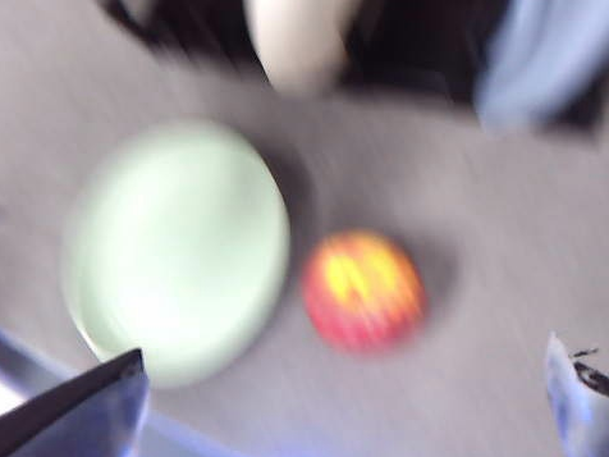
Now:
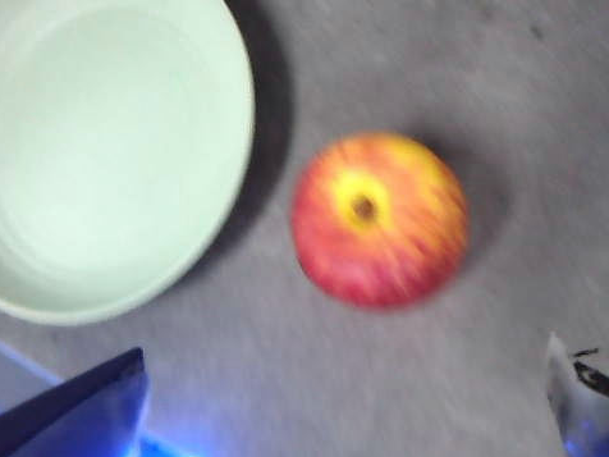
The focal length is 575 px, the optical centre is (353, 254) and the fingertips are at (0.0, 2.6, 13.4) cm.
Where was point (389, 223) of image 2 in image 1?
[374, 293]
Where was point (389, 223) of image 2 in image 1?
[374, 293]
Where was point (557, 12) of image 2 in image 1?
[487, 164]
